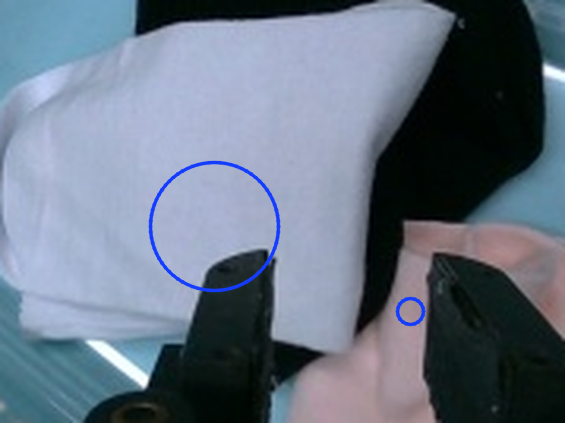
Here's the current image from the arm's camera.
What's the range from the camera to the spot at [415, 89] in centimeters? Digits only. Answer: 16.8
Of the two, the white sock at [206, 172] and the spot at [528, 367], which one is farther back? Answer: white sock at [206, 172]
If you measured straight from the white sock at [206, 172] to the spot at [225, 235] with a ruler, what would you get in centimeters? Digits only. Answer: 1.7
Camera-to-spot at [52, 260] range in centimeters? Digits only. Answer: 20.9
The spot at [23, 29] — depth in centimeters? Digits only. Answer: 25.2
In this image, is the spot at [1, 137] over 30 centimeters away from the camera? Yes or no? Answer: No.
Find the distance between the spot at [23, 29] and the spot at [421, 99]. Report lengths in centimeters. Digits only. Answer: 15.2
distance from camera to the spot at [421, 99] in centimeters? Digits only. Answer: 18.1
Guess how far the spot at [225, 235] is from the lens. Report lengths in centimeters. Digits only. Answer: 17.7
